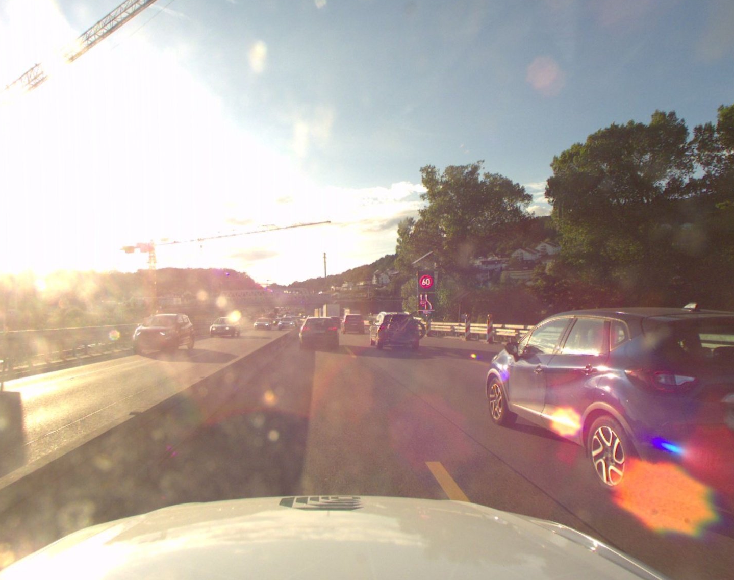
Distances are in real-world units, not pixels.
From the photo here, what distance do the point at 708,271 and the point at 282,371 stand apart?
5444 cm

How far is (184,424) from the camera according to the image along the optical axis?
231 inches

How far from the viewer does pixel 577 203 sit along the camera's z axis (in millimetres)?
63123

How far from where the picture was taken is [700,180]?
2330 inches

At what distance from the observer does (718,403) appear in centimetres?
349

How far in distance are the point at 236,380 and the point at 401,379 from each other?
384 cm

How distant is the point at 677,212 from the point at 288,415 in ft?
203

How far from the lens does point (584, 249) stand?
241ft

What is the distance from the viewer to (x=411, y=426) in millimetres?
6714

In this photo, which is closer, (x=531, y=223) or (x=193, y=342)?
(x=193, y=342)

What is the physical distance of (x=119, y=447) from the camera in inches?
154

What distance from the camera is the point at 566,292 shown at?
64.5 m

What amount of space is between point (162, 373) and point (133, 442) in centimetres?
878

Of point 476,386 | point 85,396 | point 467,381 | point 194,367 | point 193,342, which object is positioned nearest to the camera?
point 85,396

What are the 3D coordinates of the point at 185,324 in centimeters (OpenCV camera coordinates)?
(-796, 150, 2082)

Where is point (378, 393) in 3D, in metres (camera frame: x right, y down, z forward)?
(0.18, 1.95, 9.45)

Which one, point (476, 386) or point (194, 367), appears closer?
point (476, 386)

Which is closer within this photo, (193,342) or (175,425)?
(175,425)

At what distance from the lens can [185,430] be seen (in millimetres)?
5718

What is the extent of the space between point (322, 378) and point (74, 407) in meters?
5.26

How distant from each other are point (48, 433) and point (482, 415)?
592 cm

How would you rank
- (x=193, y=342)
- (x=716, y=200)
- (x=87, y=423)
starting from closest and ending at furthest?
1. (x=87, y=423)
2. (x=193, y=342)
3. (x=716, y=200)

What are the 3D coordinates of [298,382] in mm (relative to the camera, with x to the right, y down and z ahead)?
(-1571, 2040, 10855)
